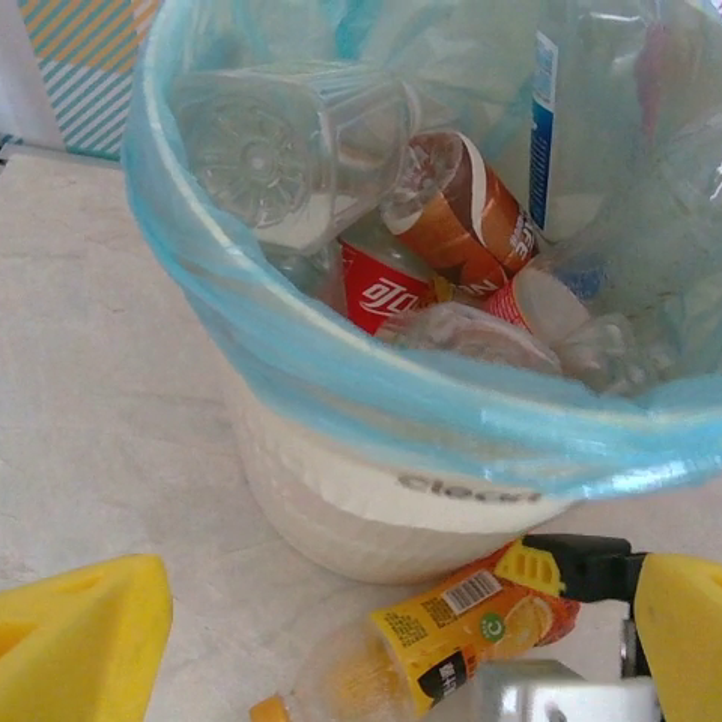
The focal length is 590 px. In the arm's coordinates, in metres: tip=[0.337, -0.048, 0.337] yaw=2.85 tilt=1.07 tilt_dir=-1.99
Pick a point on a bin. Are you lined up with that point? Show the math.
Bin: at (528, 436)
Going straight down, the gripper lands at: (287, 716)
Gap right in the picture: about 0.033 m
Gap up in the picture: about 0.038 m
Picture right, in the arm's axes = (cos(yaw), sin(yaw)) = (cos(2.85), sin(2.85)) = (-0.958, 0.287)
Picture up, in the arm's axes = (-sin(yaw), cos(yaw)) = (-0.287, -0.958)
Move = gap right * picture right + gap up * picture up = 0.033 * (-0.958, 0.287) + 0.038 * (-0.287, -0.958) = (-0.043, -0.027) m
New position = tip + move = (0.337, -0.048) + (-0.043, -0.027) = (0.294, -0.075) m
Length of the move = sqrt((-0.043)^2 + (-0.027)^2) = 0.051 m
Lined up (within 0.02 m)? 0.051 >= 0.02, so no
